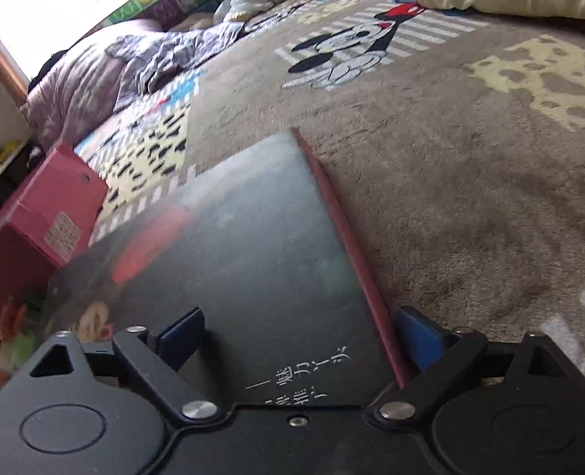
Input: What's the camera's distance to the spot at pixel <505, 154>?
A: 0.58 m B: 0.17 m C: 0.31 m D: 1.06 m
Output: B
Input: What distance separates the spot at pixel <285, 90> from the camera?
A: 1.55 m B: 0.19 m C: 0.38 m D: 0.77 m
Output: C
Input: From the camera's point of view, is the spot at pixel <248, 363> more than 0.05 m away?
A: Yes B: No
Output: A
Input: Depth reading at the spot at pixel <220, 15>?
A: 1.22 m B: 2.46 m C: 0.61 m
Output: A
